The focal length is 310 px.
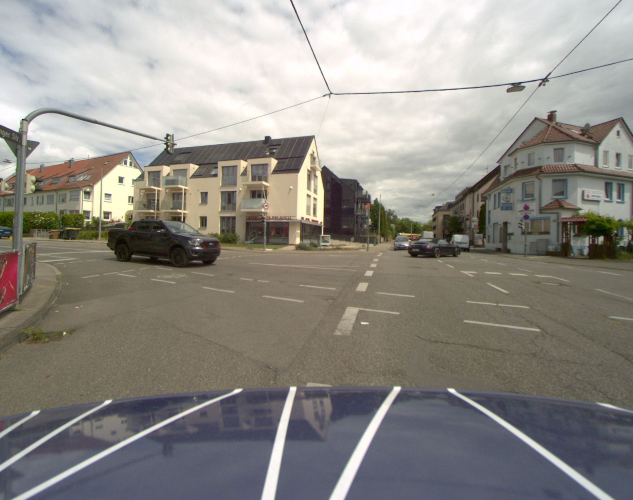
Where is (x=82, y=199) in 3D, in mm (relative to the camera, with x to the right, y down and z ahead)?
(-33789, -7177, 41380)

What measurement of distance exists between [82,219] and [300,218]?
108 feet

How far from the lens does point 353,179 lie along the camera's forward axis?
48393 millimetres

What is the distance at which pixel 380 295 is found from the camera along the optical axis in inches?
310

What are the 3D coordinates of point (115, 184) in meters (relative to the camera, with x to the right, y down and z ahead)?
(-31.46, -10.21, 45.16)

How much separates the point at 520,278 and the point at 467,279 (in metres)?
2.12

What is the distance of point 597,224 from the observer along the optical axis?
24.4m

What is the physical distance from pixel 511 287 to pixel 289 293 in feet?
21.2

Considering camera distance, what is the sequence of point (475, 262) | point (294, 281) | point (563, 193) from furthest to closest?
point (563, 193), point (475, 262), point (294, 281)

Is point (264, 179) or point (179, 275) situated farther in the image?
point (264, 179)

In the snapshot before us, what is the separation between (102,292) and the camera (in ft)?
24.3

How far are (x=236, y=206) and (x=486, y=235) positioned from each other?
3755cm

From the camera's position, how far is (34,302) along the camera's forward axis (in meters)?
6.06

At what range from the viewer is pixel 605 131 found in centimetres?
3007

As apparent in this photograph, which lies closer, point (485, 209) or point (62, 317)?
point (62, 317)

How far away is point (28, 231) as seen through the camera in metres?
35.9

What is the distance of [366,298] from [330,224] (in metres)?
40.8

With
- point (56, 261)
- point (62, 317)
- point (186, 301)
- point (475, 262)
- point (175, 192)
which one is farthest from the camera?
point (175, 192)

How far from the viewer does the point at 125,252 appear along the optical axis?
12.2 m

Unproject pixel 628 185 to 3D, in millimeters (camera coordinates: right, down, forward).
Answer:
(28908, -6137, 30845)

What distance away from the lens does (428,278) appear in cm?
1092

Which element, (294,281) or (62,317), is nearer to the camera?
(62,317)

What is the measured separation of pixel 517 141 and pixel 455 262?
2446 cm
